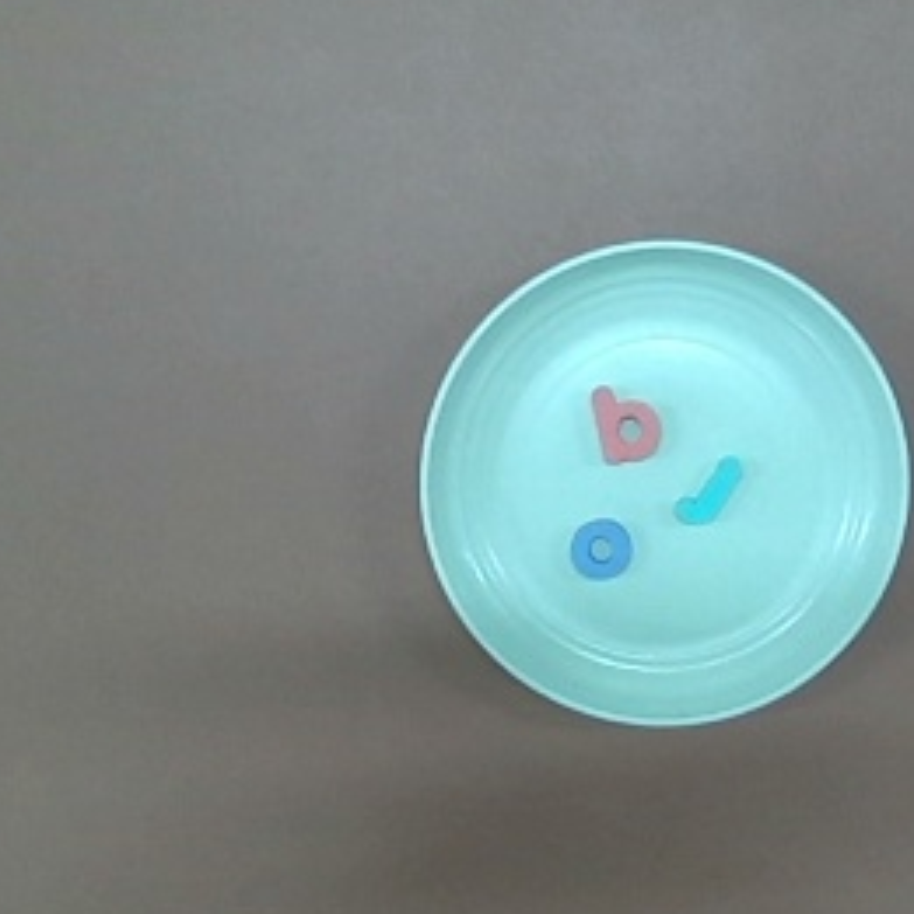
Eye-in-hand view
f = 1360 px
Looking through the camera, the plate at [667, 467] is about 56.7 cm away.
Measured across, the plate at [667, 467] comes to 19.6 cm.
